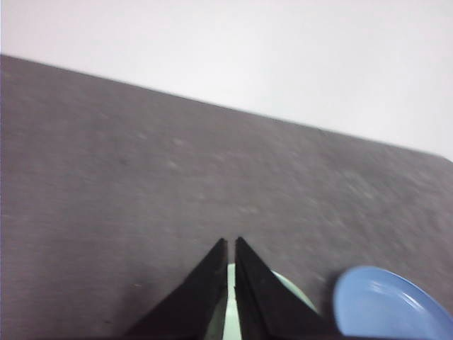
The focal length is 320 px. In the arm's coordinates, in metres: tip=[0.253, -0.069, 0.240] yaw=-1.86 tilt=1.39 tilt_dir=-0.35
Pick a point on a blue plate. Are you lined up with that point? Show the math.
Blue plate: at (391, 306)
Where the gripper would land if it went straight down: below the image
Error right in the image ≈ 0.302 m
Error up in the image ≈ 0.192 m
Image right, in the arm's axes = (cos(yaw), sin(yaw)) = (cos(-1.86), sin(-1.86)) = (-0.285, -0.958)
Image up, in the arm's axes = (-sin(yaw), cos(yaw)) = (0.958, -0.285)
Move = error right × image right + error up × image up = 0.302 × (-0.285, -0.958) + 0.192 × (0.958, -0.285) = (0.098, -0.344) m
Goal = tip + move = (0.253, -0.069) + (0.098, -0.344) = (0.351, -0.413) m
Distance to move = √(0.098² + (-0.344)²) = 0.358 m
Lined up (within 0.02 m)? 0.358 ≥ 0.02, so no
